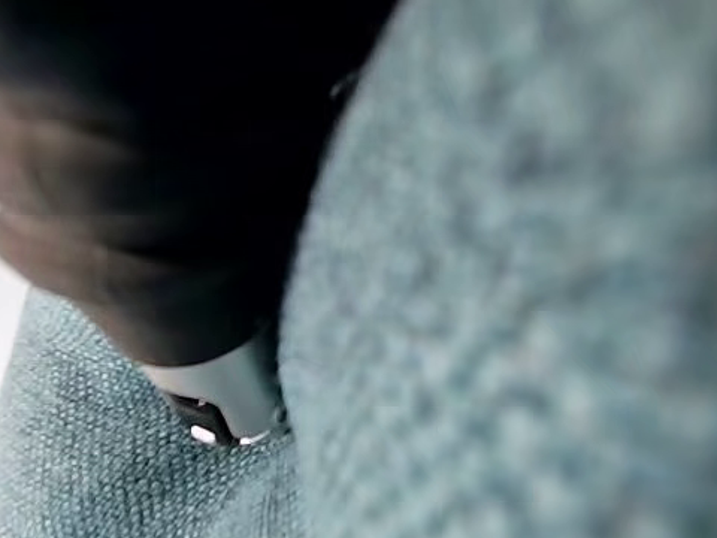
Find the distance between the spot at 441,150 and the camera. Reply in plain English.
Answer: The distance from the camera to the spot at 441,150 is 5.9 cm.
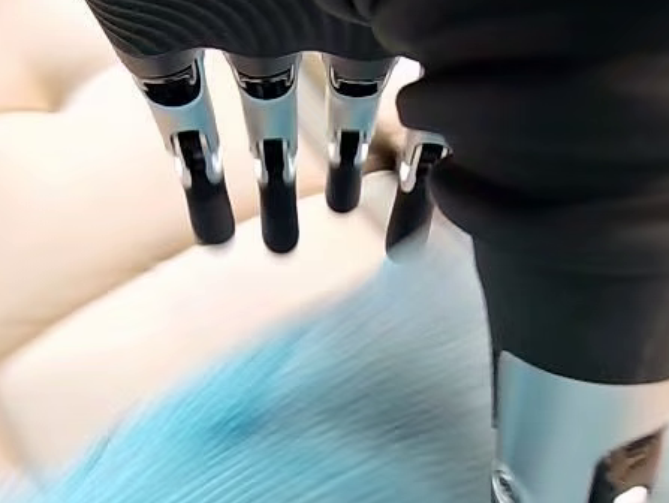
Find the distance between the spot at 535,291 and the camera. Reply in plain English.
Answer: The distance from the camera to the spot at 535,291 is 6.0 cm.
